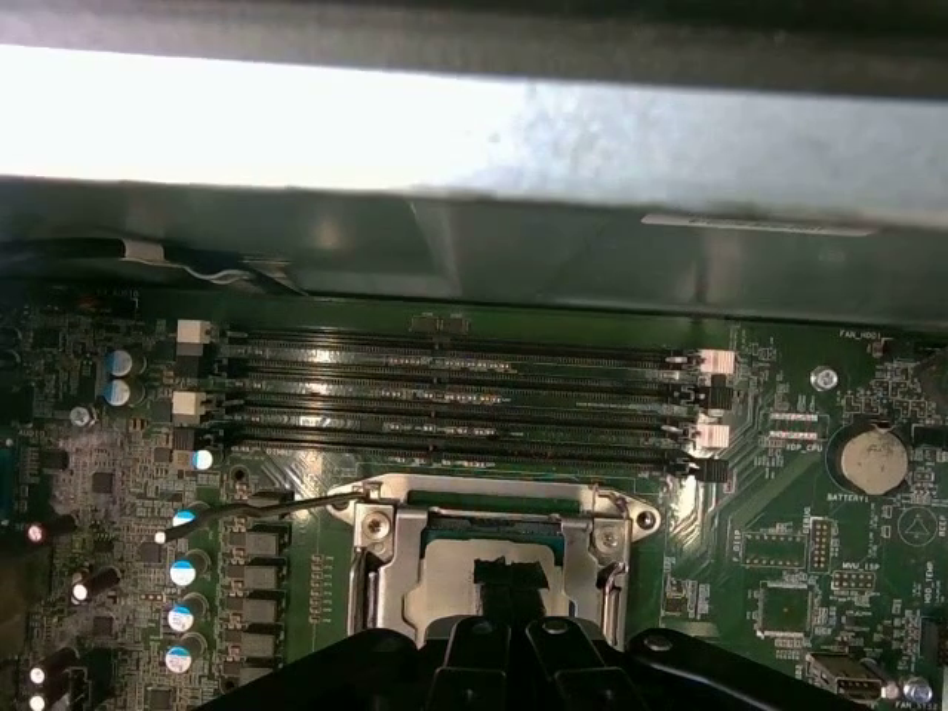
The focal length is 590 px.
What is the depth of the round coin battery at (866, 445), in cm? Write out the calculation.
Physical size ≈ 2.3 cm
Edge pixels: (866, 418), (866, 493)
Apparent size = 493 - 418 = 75 px
Distance from the camera = focal length × physical size / apparent size = 590 × 2.3 / 75 = 18.1 cm
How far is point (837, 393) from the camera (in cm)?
18.2
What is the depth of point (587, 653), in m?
0.105
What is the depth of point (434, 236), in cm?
10.4
